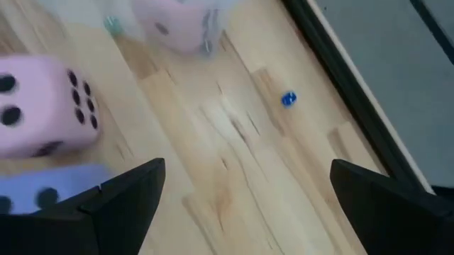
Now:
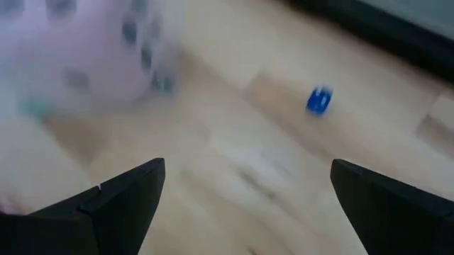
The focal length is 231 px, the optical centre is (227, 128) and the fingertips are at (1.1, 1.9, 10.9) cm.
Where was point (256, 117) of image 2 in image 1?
[253, 93]
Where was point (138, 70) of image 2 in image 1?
[197, 32]
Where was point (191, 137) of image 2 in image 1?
[211, 90]
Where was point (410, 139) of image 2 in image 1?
[323, 138]
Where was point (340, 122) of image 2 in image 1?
[295, 115]
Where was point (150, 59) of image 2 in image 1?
[207, 28]
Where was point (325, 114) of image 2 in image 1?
[289, 107]
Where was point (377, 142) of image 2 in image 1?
[307, 133]
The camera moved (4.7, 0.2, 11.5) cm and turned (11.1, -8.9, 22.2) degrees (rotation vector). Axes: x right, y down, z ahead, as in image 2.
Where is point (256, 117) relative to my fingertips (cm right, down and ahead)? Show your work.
Match in image 1: (253, 93)
Lens distortion: small
With the camera's turn undone = (253, 93) rotated by (-11.1, 8.9, -22.2) degrees = (282, 122)
Shift in x = 282 - 256 = 26 px
Pixels from centre = 282 - 227 = 55 px
Depth = (focal length × move right - pixels from centre × move ahead) / shift = (231 × 4.7 - 55 × 11.5) / 26 = (1085.7 - 632.5) / 26 = 453.2 / 26 = 17.4 cm
Right of the camera = (x - centre x) × depth / focal length = (256 - 227) × 17.4 / 231 = 2.2 cm
Down from the camera = (y - centre y) × depth / focal length = (117 - 128) × 17.4 / 231 = -0.8 cm
Offset = (right, down, depth) - fingertips = (2.2, -0.8, 17.4) - (1.1, 1.9, 10.9) = (1.1, -2.7, 6.5) cm
Between the fingers? no
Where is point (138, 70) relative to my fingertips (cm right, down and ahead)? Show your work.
Match in image 1: (197, 32)
Lens distortion: small
With the camera's turn undone = (197, 32) rotated by (-11.1, 8.9, -22.2) degrees = (210, 92)
Shift in x = 210 - 138 = 72 px
Pixels from centre = 210 - 227 = -17 px
Depth = (focal length × move right - pixels from centre × move ahead) / shift = (231 × 4.7 - (-17) × 11.5) / 72 = (1085.7 - (-195.5)) / 72 = 1281.2 / 72 = 17.8 cm
Right of the camera = (x - centre x) × depth / focal length = (138 - 227) × 17.8 / 231 = -6.9 cm
Down from the camera = (y - centre y) × depth / focal length = (70 - 128) × 17.8 / 231 = -4.5 cm
Offset = (right, down, depth) - fingertips = (-6.9, -4.5, 17.8) - (1.1, 1.9, 10.9) = (-8.0, -6.4, 6.9) cm
Between the fingers? no
